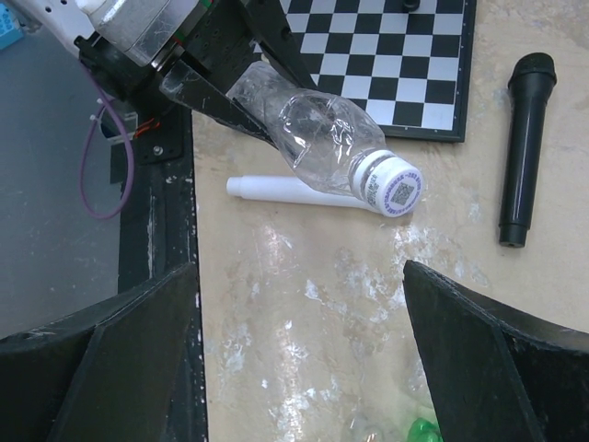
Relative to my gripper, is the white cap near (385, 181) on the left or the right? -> Right
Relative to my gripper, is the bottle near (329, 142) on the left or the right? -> Right
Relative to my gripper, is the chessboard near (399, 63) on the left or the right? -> Right
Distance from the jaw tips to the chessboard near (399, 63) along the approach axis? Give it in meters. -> Approx. 0.386 m
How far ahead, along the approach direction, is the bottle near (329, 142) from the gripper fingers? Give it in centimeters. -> Approx. 9.1 cm
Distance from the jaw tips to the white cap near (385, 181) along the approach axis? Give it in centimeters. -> Approx. 5.0 cm
